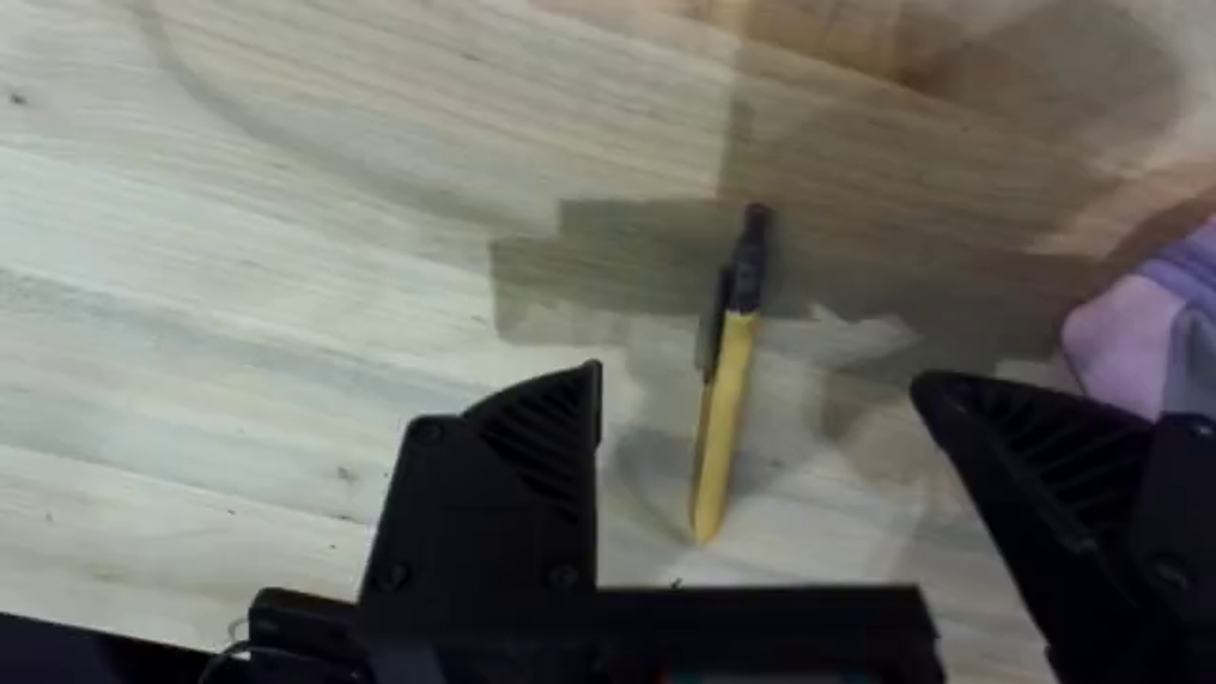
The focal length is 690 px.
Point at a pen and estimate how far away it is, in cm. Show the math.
Position in the image: (728, 331)
Endpoints: (701, 368), (746, 376)
Span in pixels = sqrt((746 - 701)**2 + (376 - 368)**2) = 46 px
Actual span ~ 1.6 cm
Depth = focal length * actual span / span in pixels = 690 * 1.6 / 46 = 24.0 cm
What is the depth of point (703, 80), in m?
0.195
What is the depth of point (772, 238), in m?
0.218
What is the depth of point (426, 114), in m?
0.204
